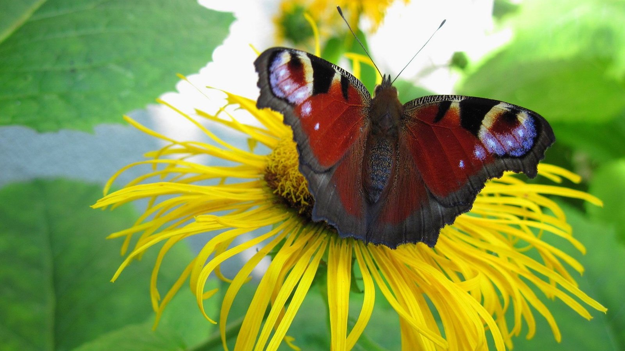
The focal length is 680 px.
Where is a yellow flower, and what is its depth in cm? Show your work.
Pixel: (303, 245)
Edges: (100, 200), (603, 309)
Size in pixels = √((603 - 100)² + (309 - 200)²) = 515 px
Physical size ≈ 9.3 cm
Depth = focal length × physical size / size in pixels = 680 × 9.3 / 515 = 12.3 cm
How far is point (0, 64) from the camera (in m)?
0.115
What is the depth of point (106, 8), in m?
0.128
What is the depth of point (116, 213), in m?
0.177
